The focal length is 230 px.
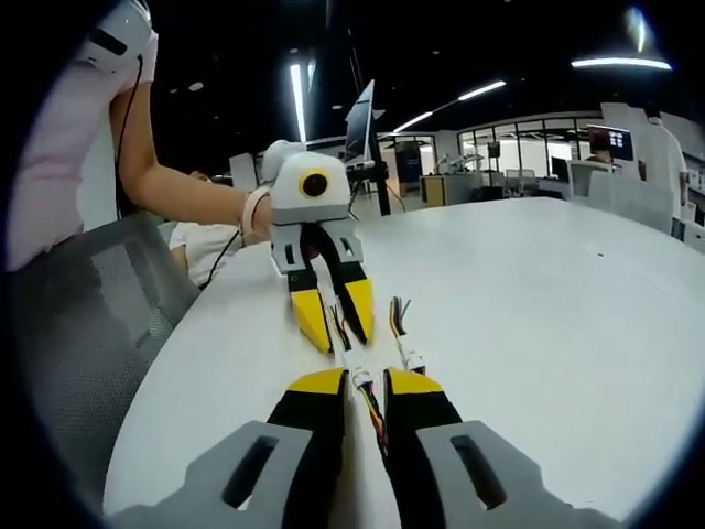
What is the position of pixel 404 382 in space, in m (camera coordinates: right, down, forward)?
(0.020, 0.051, 0.094)

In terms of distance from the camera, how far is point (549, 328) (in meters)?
0.14

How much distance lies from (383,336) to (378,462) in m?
0.10

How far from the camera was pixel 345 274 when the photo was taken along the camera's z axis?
0.19 metres

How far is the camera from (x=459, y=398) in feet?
0.36

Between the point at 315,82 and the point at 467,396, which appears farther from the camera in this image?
the point at 315,82

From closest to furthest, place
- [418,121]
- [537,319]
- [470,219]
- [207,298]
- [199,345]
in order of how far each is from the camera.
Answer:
[537,319] → [199,345] → [207,298] → [470,219] → [418,121]

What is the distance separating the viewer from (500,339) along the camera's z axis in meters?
0.14

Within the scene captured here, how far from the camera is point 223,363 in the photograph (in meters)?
0.16

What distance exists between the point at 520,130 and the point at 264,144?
6657mm

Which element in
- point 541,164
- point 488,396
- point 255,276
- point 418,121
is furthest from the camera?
point 418,121

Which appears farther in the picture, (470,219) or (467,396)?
(470,219)

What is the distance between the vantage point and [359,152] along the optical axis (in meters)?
0.60

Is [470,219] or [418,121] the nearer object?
[470,219]

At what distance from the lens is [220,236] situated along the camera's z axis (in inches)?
30.69

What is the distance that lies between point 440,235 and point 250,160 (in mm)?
6185

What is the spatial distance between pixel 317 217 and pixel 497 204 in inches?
25.83

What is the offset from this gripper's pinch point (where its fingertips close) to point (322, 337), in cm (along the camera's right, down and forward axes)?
(-3.8, -0.7, 2.9)

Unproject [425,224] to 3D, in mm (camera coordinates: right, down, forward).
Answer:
(142, -97, 491)

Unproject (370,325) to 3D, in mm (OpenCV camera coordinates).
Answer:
(7, 42, 168)

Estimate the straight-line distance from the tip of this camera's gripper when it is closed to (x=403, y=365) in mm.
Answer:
24

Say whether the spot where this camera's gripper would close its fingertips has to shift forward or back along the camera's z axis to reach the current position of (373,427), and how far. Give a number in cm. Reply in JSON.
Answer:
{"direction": "back", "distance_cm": 2.5}

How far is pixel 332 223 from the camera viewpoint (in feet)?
0.75

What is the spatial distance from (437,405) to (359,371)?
7.5 centimetres

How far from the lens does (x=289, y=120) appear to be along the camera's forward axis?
4.27 metres

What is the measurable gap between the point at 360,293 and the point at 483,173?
5.78 meters

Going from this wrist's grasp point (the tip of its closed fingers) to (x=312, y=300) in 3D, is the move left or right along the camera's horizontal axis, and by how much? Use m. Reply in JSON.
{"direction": "left", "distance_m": 0.047}
